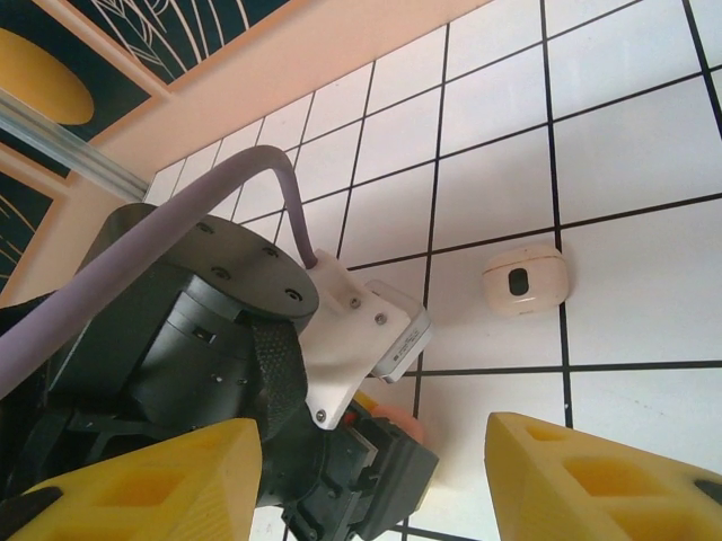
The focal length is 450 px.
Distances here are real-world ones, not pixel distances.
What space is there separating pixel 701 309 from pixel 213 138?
69.5 cm

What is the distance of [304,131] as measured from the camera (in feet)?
1.893

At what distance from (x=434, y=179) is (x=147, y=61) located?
0.469m

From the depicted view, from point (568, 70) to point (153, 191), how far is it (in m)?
0.698

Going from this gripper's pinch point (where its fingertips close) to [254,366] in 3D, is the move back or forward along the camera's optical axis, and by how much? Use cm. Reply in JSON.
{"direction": "forward", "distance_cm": 4.5}

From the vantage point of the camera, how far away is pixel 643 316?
0.831 ft

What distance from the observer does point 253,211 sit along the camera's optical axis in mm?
563

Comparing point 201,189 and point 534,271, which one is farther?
point 534,271

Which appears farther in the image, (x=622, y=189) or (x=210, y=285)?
(x=622, y=189)

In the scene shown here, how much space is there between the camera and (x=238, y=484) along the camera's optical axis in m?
0.080

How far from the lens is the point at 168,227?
9.6cm

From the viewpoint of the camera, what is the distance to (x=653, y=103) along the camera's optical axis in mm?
308

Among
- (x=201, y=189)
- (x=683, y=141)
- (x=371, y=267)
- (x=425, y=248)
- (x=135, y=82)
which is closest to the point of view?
(x=201, y=189)

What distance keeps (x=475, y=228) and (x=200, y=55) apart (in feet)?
1.526

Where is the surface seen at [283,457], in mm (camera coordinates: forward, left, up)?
(197, 34, -81)

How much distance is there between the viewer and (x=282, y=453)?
0.196m

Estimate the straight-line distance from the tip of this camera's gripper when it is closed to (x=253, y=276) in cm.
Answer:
6.8

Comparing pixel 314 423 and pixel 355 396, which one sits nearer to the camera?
pixel 314 423

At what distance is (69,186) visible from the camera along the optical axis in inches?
31.03

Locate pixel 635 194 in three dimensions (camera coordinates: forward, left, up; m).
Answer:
(0.287, -0.179, 0.053)

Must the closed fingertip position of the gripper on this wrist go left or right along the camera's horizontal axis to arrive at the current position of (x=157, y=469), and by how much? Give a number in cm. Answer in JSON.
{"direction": "left", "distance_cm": 3.4}

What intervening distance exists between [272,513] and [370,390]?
0.123 meters

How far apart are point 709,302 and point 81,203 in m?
0.903

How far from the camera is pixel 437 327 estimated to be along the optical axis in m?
0.330

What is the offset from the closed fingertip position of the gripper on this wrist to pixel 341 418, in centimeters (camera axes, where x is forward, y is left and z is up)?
(12.8, 1.2, -3.7)

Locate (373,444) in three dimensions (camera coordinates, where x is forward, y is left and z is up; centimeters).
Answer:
(22.4, -0.7, -8.5)

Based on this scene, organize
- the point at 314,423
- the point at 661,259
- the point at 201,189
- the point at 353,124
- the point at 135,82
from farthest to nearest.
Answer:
the point at 135,82 → the point at 353,124 → the point at 661,259 → the point at 314,423 → the point at 201,189
